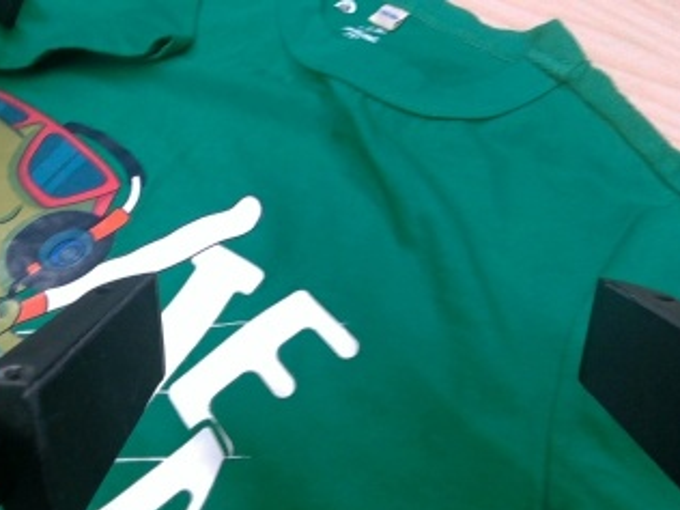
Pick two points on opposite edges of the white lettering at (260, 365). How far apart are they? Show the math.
True span ~ 2.2 cm
Edges: (238, 329), (280, 396)
Span in the image = sqrt((280 - 238)**2 + (396 - 329)**2) = 79 px
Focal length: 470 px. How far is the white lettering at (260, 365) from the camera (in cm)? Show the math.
Depth = focal length * true span / span in the image = 470 * 2.2 / 79 = 13.1 cm
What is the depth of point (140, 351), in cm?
8.0
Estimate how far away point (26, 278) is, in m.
0.141
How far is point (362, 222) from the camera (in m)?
0.151
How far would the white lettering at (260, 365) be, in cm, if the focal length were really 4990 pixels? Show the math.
Depth = focal length * true span / span in the image = 4990 * 2.2 / 79 = 139.0 cm
